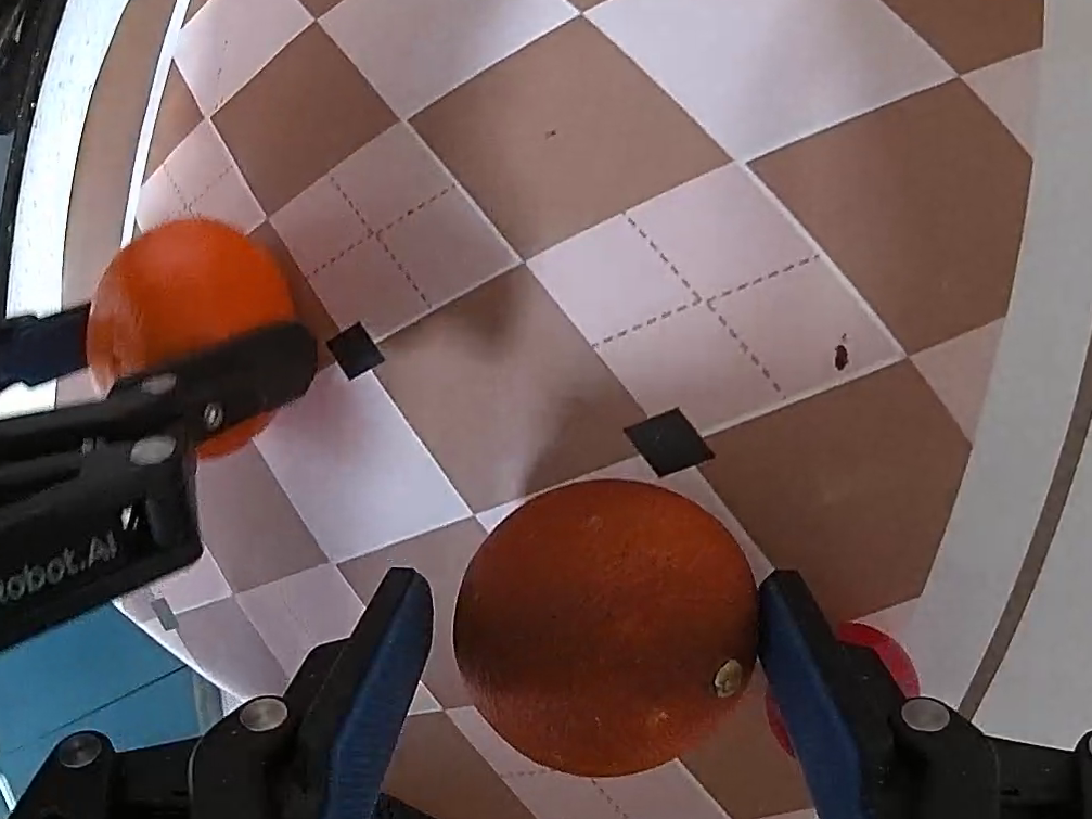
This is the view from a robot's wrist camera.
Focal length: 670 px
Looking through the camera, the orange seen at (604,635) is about 4.0 inches away.
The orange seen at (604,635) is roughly 2.1 inches across.
